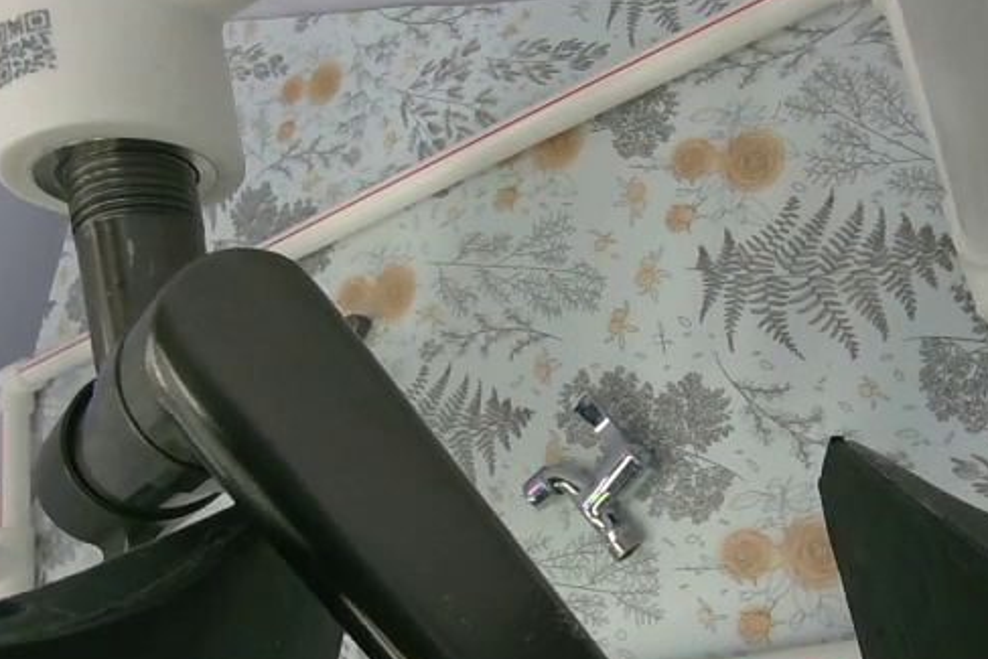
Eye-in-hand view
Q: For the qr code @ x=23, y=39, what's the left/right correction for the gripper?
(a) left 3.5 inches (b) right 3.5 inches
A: a
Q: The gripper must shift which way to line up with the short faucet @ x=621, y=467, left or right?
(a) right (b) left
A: a
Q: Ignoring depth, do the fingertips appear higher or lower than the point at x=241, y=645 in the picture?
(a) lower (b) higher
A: b
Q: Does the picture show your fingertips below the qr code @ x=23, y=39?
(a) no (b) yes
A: b
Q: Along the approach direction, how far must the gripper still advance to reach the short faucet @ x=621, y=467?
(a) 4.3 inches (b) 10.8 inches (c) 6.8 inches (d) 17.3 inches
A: c
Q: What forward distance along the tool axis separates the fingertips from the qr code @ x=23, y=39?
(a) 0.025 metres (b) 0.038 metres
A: b
